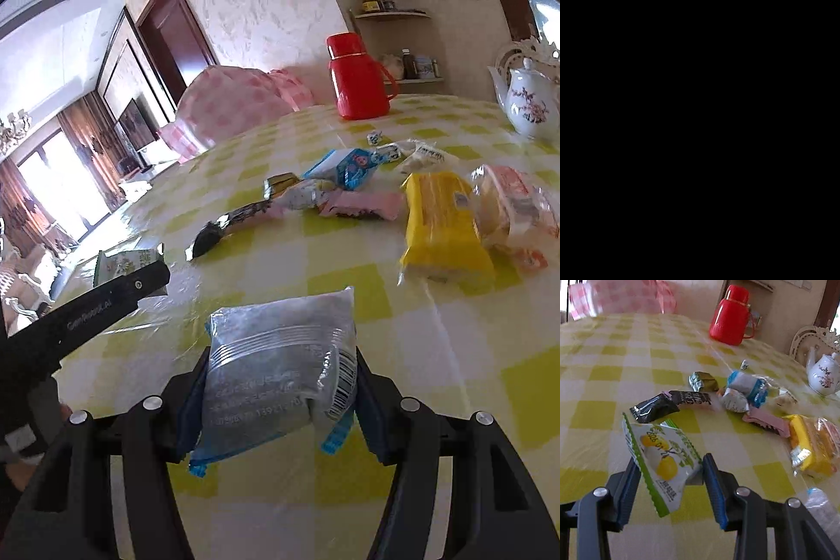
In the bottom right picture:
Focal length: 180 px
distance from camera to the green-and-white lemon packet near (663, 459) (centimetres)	9.4
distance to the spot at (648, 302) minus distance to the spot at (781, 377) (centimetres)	44.2
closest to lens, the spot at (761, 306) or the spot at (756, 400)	spot at (756, 400)
